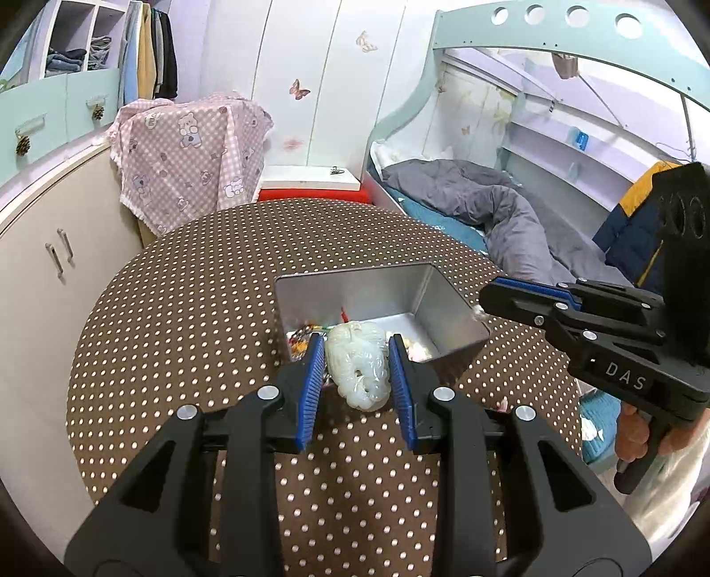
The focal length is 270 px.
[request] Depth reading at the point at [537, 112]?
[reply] 1466 millimeters.
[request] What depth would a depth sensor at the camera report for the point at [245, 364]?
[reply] 200 millimeters.
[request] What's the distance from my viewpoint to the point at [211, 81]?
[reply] 1089 millimeters.
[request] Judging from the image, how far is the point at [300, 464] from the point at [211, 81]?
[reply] 1715 millimeters.
